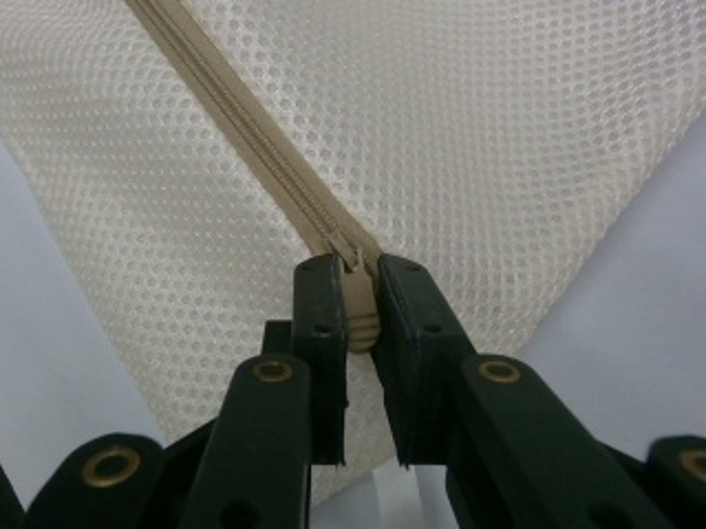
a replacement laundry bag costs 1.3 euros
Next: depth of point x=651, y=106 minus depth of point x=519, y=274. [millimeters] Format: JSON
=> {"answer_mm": 33}
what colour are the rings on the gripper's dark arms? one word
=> gold
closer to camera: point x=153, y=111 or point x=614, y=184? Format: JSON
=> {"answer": "point x=153, y=111"}
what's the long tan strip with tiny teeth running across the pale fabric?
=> a zipper
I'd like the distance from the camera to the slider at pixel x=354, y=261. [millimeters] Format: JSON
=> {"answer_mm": 99}
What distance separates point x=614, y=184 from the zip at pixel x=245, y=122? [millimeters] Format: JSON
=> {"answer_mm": 104}
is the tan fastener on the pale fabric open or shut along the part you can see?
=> shut
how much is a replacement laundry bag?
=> 1.3 euros
